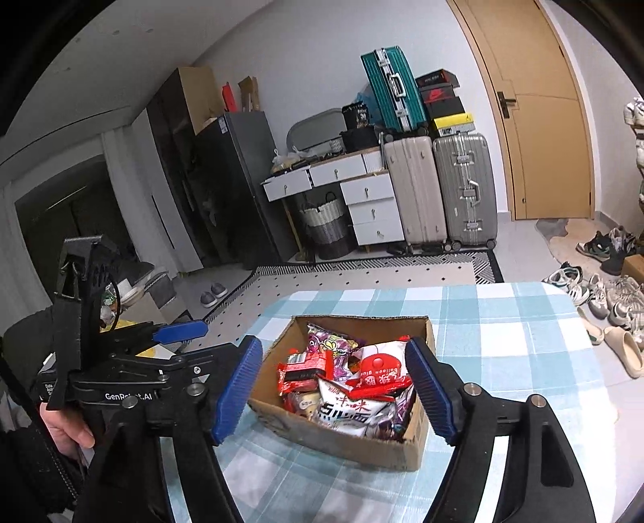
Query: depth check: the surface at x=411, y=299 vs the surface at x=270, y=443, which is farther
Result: The surface at x=411, y=299.
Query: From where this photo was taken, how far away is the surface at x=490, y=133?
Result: ~142 centimeters.
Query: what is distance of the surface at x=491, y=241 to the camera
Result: ~136 centimeters.
